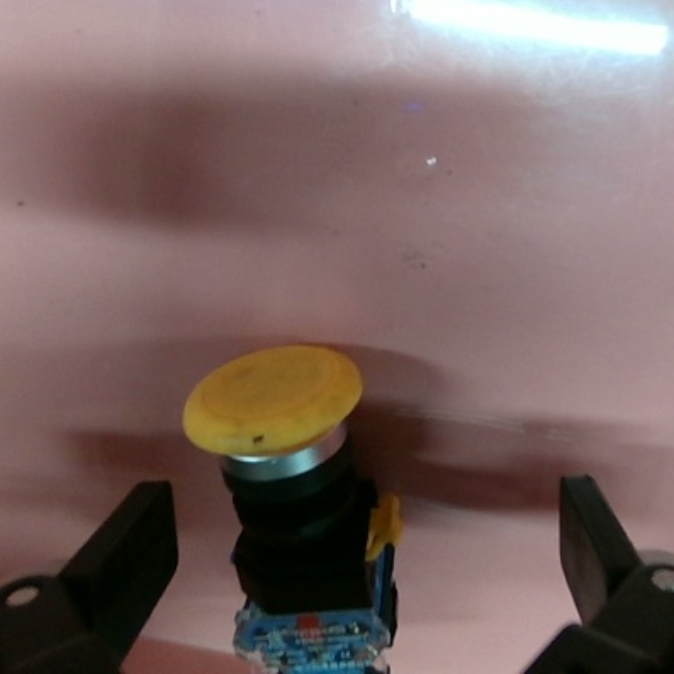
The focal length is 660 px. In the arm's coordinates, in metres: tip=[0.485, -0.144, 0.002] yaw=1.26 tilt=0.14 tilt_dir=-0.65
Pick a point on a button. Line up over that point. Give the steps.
Button: pixel (299, 511)
Going straight down, the gripper lands at: (369, 508)
Offset right in the picture ≈ -0.013 m
Offset up in the picture ≈ 0.011 m
Picture right, in the arm's axes = (cos(yaw), sin(yaw)) = (cos(1.26), sin(1.26)) = (0.306, 0.952)
Picture up, in the arm's axes = (-sin(yaw), cos(yaw)) = (-0.952, 0.306)
Move = offset right * picture right + offset up * picture up = -0.013 * (0.306, 0.952) + 0.011 * (-0.952, 0.306) = (-0.014, -0.009) m
Goal = tip + move = (0.485, -0.144) + (-0.014, -0.009) = (0.471, -0.153) m
Length of the move = sqrt((-0.014)^2 + (-0.009)^2) = 0.017 m
Lined up to begin with (within 0.02 m)? 0.017 < 0.02, so yes
